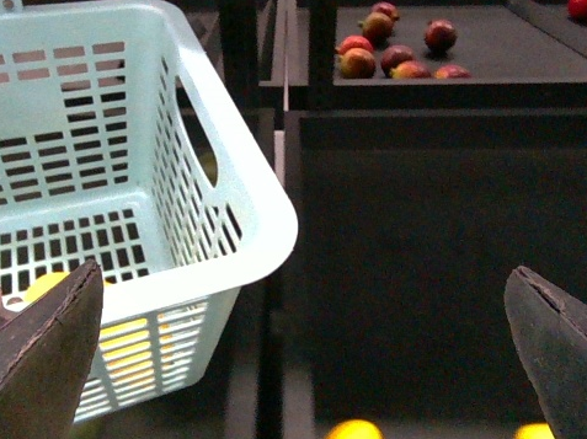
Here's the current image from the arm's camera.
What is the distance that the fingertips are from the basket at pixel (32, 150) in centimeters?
Measured at the fingertips, my distance to the basket is 39.5 cm.
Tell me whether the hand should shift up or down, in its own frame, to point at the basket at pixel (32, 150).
In the gripper's frame, the vertical direction toward the basket at pixel (32, 150) is down.
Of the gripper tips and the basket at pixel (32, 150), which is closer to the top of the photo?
The basket at pixel (32, 150) is nearer the top of the photo than the gripper tips.
